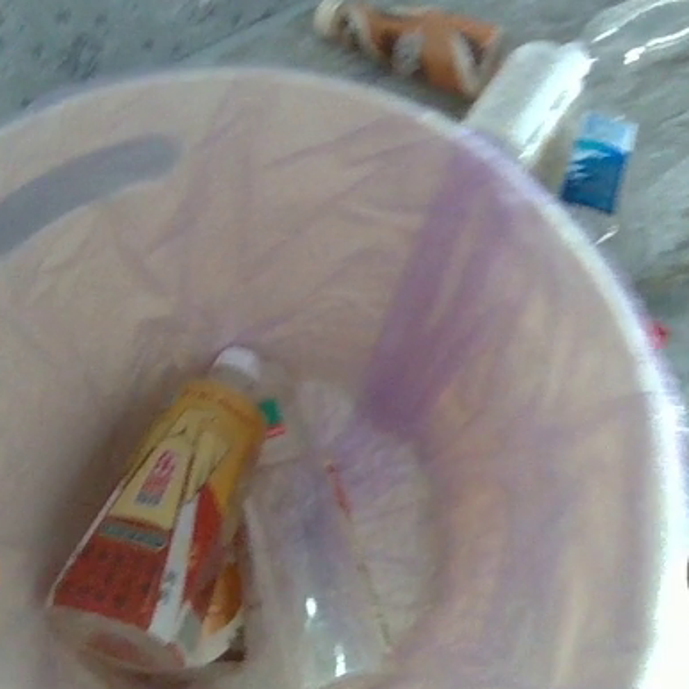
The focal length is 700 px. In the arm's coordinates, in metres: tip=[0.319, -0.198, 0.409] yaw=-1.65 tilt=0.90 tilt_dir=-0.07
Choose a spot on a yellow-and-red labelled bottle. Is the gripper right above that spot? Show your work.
Yellow-and-red labelled bottle: at (150, 524)
Where the gripper would land: (341, 616)
Gap right in the picture: about -0.093 m
Gap up in the picture: about 0.038 m
Picture right, in the arm's axes = (cos(yaw), sin(yaw)) = (cos(-1.65), sin(-1.65)) = (-0.079, -0.997)
Picture up, in the arm's axes = (-sin(yaw), cos(yaw)) = (0.997, -0.079)
Move = gap right * picture right + gap up * picture up = -0.093 * (-0.079, -0.997) + 0.038 * (0.997, -0.079) = (0.045, 0.090) m
Goal = tip + move = (0.319, -0.198) + (0.045, 0.090) = (0.364, -0.108) m
Distance to move = sqrt(0.045^2 + 0.090^2) = 0.101 m
Lined up (within 0.02 m)? 0.101 >= 0.02, so no
